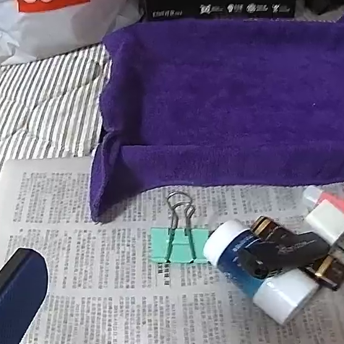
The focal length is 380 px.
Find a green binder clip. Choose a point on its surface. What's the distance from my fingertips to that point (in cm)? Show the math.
Where the fingertips would meet: pixel (206, 242), depth ≈ 13.1 cm
Green binder clip: pixel (179, 238), depth ≈ 27.8 cm
Ahead = object depth - fingertip depth = 27.8 - 13.1 = 14.7 cm
Right of the fingertips ≈ -2.0 cm
Down from the fingertips ≈ 3.6 cm
Total distance = √(ahead² + right² + down²) = √(14.7² + (-2.0)² + 3.6²) = 15.3 cm
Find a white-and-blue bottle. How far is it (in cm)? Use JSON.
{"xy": [283, 300], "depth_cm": 21.3}
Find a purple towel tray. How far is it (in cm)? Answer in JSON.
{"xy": [261, 96], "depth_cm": 38.4}
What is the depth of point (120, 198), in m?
0.30
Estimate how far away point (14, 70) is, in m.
0.44
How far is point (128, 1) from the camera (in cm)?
47.3
